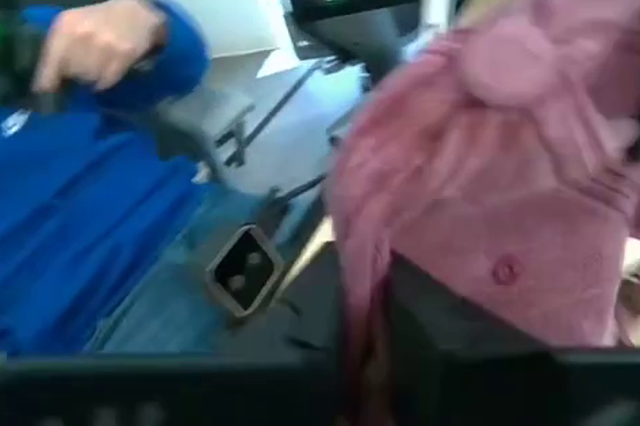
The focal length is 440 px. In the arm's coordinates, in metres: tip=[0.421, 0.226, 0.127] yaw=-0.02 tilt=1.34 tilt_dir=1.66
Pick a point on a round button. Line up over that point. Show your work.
Round button: at (506, 268)
Going straight down, the gripper lands at: (359, 256)
Offset right in the picture ~ 0.032 m
Offset up in the picture ~ -0.002 m
Picture right, in the arm's axes = (cos(yaw), sin(yaw)) = (cos(-0.02), sin(-0.02)) = (1.000, -0.020)
Picture up, in the arm's axes = (-sin(yaw), cos(yaw)) = (0.020, 1.000)
Move = offset right * picture right + offset up * picture up = 0.032 * (1.000, -0.020) + (-0.002) * (0.020, 1.000) = (0.032, -0.003) m
New position = tip + move = (0.421, 0.226) + (0.032, -0.003) = (0.453, 0.223) m
Length of the move = sqrt(0.032**2 + (-0.003)**2) = 0.032 m
Lined up before the move (within 0.02 m)? 0.032 >= 0.02, so no
